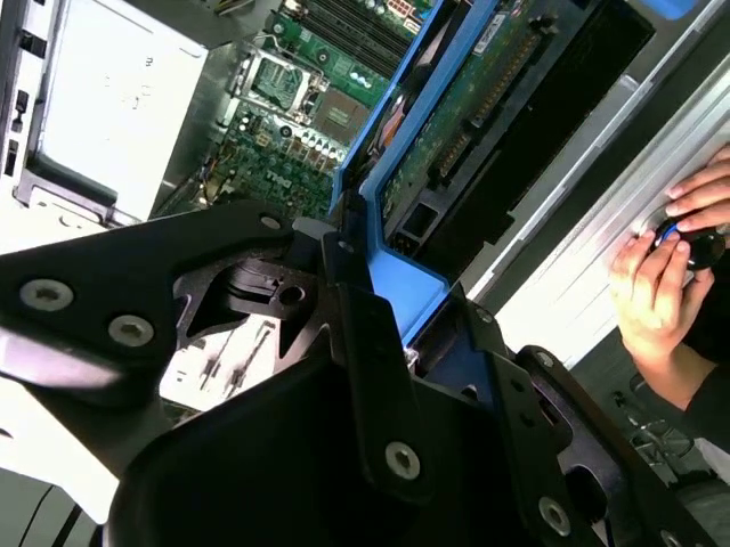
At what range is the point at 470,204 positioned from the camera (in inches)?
5.15

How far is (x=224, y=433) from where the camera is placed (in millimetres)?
64

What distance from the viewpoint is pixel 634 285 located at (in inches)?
19.61

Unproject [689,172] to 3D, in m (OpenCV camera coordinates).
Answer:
(0.344, -0.104, 0.471)

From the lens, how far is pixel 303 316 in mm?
112

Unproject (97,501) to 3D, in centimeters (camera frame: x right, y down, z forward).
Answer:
(-3.8, 3.3, 6.5)

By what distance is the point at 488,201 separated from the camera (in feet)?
0.426

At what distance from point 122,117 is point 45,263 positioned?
0.256 metres

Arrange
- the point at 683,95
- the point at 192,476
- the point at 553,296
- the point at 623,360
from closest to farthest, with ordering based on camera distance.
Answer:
1. the point at 192,476
2. the point at 683,95
3. the point at 553,296
4. the point at 623,360

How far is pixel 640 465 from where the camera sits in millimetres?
96

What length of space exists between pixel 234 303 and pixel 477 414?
5.9 cm

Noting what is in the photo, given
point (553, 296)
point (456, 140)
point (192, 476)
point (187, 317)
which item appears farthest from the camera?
point (553, 296)

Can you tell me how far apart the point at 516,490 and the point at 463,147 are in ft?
0.290

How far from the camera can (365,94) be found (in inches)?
16.25

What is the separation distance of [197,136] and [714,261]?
518 mm

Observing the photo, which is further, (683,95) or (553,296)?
(553,296)

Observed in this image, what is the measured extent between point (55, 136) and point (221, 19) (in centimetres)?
16.0

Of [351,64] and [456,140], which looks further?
[351,64]

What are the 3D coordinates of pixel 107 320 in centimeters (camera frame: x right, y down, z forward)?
(-3.8, 0.7, 6.6)

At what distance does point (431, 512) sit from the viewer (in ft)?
0.221

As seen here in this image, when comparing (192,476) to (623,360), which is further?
(623,360)

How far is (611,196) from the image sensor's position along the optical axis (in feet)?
1.593

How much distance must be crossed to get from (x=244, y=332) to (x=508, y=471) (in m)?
0.515
